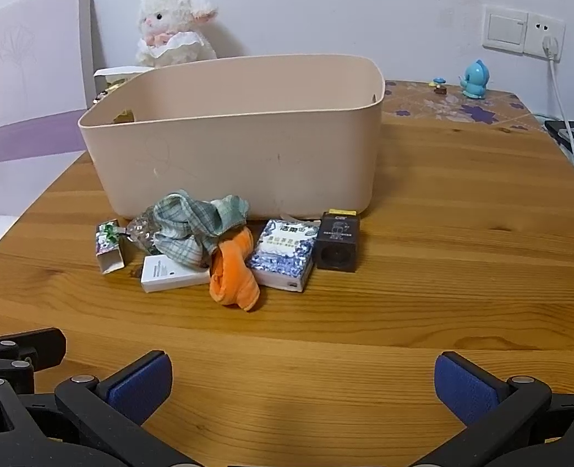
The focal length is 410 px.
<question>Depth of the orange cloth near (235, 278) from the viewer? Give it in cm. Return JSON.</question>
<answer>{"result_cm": 31.4}</answer>
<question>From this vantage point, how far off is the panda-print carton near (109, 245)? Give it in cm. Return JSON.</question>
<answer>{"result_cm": 36.6}</answer>
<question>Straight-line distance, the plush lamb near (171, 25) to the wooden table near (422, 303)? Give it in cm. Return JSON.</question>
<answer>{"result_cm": 63.8}</answer>
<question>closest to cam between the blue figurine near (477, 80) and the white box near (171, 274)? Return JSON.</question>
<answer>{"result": "white box"}</answer>
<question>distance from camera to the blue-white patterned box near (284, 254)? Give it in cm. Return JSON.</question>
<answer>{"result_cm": 34.0}</answer>
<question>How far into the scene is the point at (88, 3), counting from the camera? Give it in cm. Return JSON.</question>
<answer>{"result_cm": 72.0}</answer>
